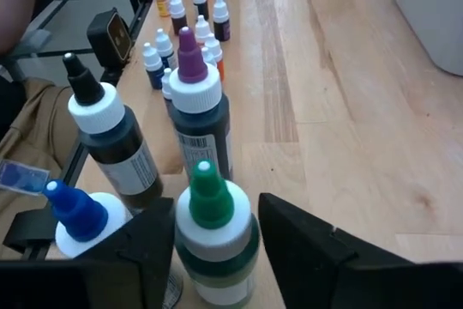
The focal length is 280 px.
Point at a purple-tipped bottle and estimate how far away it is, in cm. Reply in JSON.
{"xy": [200, 112], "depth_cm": 14.8}
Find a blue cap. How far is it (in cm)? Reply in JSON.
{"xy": [81, 214], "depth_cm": 8.9}
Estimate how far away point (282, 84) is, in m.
0.271
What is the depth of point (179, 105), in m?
0.146
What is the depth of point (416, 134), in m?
0.212
